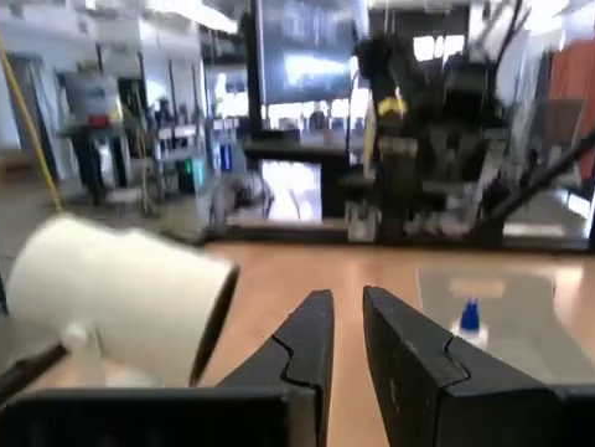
depth reading for the spot at pixel (133, 32): 4.53m
the spot at pixel (48, 371) range from camera: 0.43m
the large white cylinder at pixel (119, 298) depth: 0.30m
the large white cylinder at pixel (119, 298)–the spot at pixel (237, 98) distance: 4.76m
